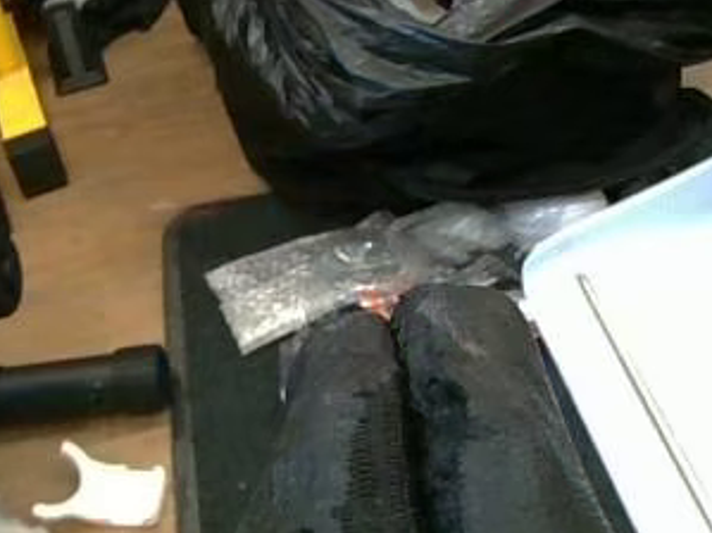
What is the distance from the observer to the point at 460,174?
81.5 centimetres

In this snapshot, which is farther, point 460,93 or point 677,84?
point 677,84

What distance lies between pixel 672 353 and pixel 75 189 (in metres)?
0.770

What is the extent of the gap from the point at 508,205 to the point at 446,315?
0.776 metres

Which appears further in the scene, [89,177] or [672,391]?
[89,177]

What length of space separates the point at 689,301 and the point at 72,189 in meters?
0.768

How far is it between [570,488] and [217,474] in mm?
709

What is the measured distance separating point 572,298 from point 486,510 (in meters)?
0.338

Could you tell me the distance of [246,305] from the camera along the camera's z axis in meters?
0.844

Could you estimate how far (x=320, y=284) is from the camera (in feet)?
2.765

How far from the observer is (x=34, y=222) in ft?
3.221

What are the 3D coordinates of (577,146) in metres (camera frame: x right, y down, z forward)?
(0.186, -0.102, 0.811)

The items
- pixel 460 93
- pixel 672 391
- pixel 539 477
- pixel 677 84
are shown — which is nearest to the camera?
pixel 539 477

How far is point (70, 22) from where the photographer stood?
116.4 cm

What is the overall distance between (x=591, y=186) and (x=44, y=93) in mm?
673

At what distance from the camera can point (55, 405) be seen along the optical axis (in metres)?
0.787

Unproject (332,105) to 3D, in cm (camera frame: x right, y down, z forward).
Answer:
(-1.8, -12.1, 71.8)

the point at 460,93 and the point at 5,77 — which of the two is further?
the point at 5,77

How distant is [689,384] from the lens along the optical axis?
36.4 centimetres

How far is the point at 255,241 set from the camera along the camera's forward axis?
3.016 feet

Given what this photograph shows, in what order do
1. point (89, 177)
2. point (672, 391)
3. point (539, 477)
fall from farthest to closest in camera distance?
point (89, 177) > point (672, 391) > point (539, 477)

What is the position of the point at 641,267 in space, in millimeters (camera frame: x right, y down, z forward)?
(115, 0, 394)

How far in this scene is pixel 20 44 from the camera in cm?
109.0
